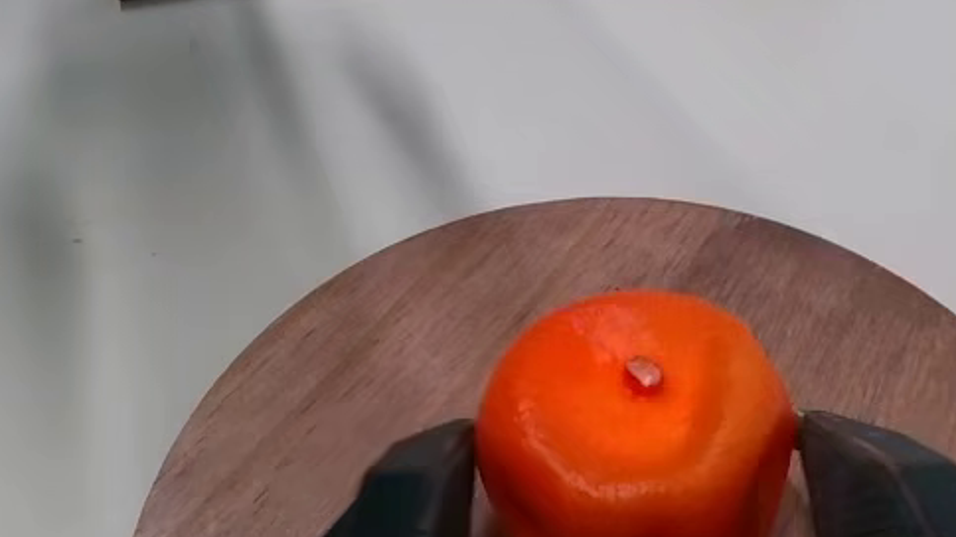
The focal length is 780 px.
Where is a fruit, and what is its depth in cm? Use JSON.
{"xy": [637, 421], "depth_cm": 9.0}
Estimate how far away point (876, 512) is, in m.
0.080
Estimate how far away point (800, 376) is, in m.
0.130
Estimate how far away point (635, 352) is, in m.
0.096
